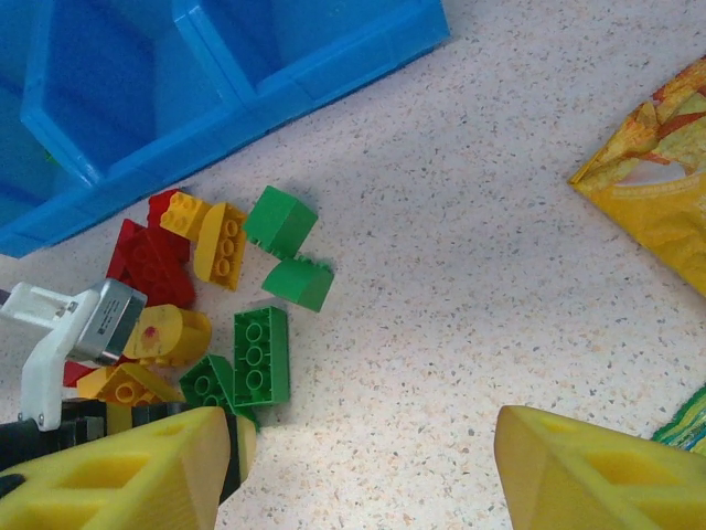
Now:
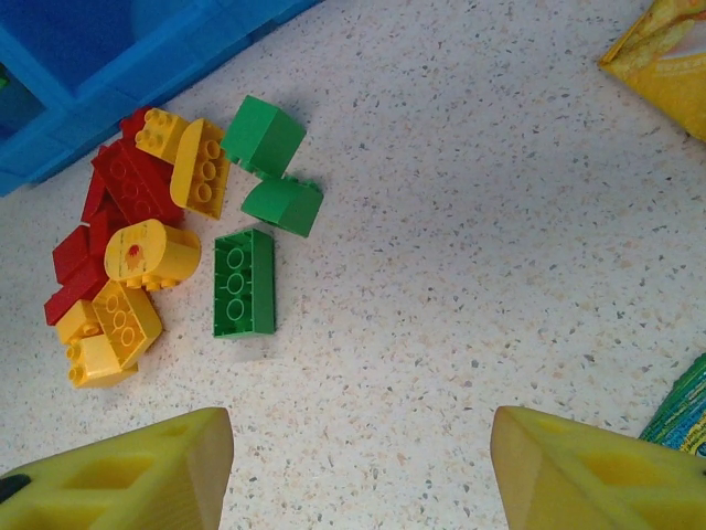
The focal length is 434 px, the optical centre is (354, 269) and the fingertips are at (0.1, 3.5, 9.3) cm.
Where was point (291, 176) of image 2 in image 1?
[305, 256]
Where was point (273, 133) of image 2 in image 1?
[291, 220]
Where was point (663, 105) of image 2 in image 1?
[620, 220]
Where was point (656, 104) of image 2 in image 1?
[614, 218]
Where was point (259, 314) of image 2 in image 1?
[277, 383]
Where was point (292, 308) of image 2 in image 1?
[305, 377]
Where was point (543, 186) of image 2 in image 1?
[526, 278]
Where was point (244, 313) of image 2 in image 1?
[263, 383]
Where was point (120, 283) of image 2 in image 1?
[135, 360]
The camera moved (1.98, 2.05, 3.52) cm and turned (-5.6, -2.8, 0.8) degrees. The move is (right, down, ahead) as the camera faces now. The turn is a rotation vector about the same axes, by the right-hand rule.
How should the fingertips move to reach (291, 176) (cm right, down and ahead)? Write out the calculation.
Same point in image 1: (305, 256)
Lens distortion: small
With the camera's turn undone = (305, 256) rotated by (5.6, 2.8, -0.8) degrees = (326, 214)
Parallax in y = 214 - 176 = 38 px
Pixels from centre = 214 - 269 = -55 px
Depth = (focal length · move down - pixels from centre · move ahead) / parallax = (434 · 2.05 - (-55) · 3.52) / 38 = (889.7 - (-193.6)) / 38 = 1083.3 / 38 = 28.5 cm
Right of the camera = (x - centre x) · depth / focal length = (291 - 354) · 28.5 / 434 = -4.1 cm
Down from the camera = (y - centre y) · depth / focal length = (176 - 269) · 28.5 / 434 = -6.1 cm
Offset = (right, down, depth) - fingertips = (-4.1, -6.1, 28.5) - (0.1, 3.5, 9.3) = (-4.2, -9.6, 19.2) cm
If I closed now, would that point be between the fingertips? no
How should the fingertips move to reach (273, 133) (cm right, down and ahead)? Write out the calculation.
Same point in image 1: (291, 220)
Lens distortion: small
With the camera's turn undone = (291, 220) rotated by (5.6, 2.8, -0.8) degrees = (311, 178)
Parallax in y = 178 - 133 = 45 px
Pixels from centre = 178 - 269 = -91 px
Depth = (focal length · move down - pixels from centre · move ahead) / parallax = (434 · 2.05 - (-91) · 3.52) / 45 = (889.7 - (-320.32)) / 45 = 1210.02 / 45 = 26.9 cm
Right of the camera = (x - centre x) · depth / focal length = (273 - 354) · 26.9 / 434 = -5.0 cm
Down from the camera = (y - centre y) · depth / focal length = (133 - 269) · 26.9 / 434 = -8.4 cm
Offset = (right, down, depth) - fingertips = (-5.0, -8.4, 26.9) - (0.1, 3.5, 9.3) = (-5.1, -11.9, 17.6) cm
If I closed now, would that point be between the fingertips? no
